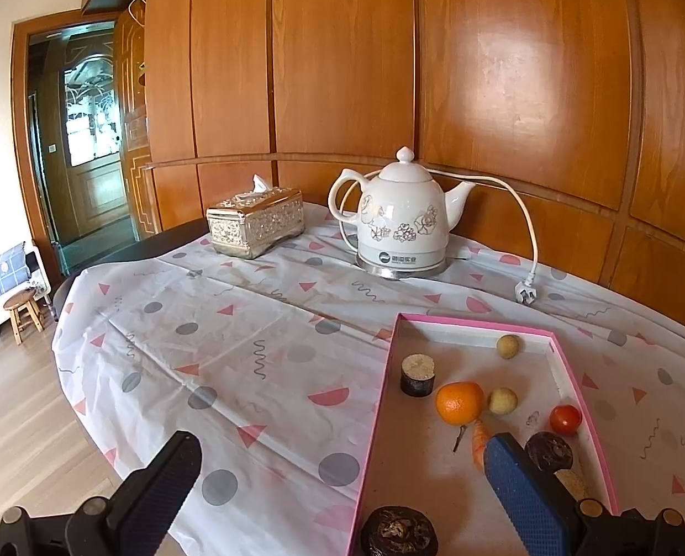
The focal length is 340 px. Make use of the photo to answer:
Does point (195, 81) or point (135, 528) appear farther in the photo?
point (195, 81)

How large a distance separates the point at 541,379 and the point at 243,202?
1.823 ft

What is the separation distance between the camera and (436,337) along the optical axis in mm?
365

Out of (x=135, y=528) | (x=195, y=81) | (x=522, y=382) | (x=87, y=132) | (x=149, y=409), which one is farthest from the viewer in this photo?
(x=87, y=132)

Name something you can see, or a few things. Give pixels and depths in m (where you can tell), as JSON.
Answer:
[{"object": "pink-rimmed tray", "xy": [383, 414]}, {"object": "red tomato", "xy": [565, 419], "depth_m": 0.227}]

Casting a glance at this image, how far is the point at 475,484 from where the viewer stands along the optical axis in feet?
0.662

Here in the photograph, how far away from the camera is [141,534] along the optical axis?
0.054 meters

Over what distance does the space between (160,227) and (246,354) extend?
124.7 centimetres

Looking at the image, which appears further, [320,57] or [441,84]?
[320,57]

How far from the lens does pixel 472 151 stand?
21.22 inches

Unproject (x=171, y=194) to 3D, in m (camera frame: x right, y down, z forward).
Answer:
(-0.662, -0.352, 1.188)

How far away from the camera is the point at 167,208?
1250mm

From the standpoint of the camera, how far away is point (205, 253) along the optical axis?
2.156 feet

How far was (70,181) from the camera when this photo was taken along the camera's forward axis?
115.89 inches

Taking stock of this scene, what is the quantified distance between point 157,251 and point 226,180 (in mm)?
357

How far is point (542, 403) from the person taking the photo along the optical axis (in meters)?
0.271

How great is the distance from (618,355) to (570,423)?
20.7cm

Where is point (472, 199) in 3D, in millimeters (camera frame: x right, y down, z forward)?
(231, -148, 572)
